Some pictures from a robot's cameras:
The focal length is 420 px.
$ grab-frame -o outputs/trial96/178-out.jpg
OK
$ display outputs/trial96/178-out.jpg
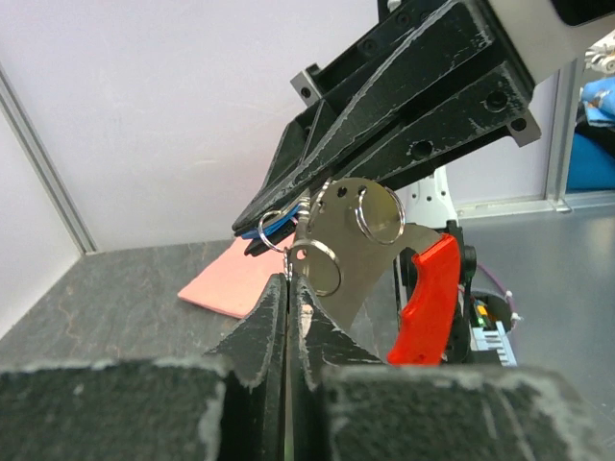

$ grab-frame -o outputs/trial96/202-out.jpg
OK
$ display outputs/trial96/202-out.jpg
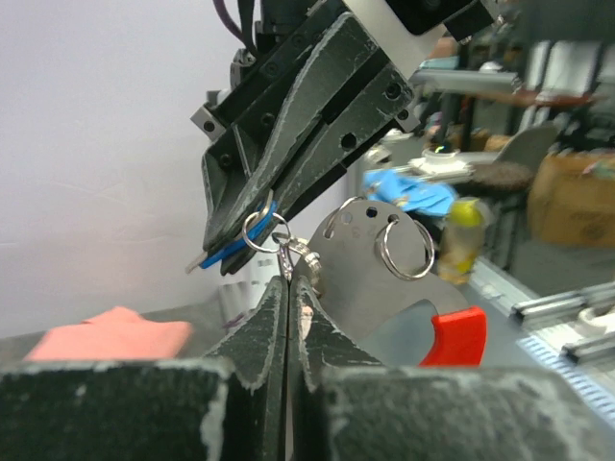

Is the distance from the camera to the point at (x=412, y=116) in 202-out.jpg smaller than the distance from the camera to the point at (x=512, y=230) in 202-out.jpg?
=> Yep
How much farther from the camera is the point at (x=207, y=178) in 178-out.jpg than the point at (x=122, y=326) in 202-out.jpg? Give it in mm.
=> 135 millimetres
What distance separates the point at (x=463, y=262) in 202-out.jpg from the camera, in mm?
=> Approximately 861 millimetres
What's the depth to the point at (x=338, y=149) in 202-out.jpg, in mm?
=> Approximately 190 millimetres
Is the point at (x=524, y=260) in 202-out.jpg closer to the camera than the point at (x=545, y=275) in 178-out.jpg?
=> Nope
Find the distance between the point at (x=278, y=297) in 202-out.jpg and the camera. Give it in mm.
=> Approximately 118 millimetres
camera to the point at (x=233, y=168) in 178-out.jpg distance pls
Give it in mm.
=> Approximately 842 millimetres
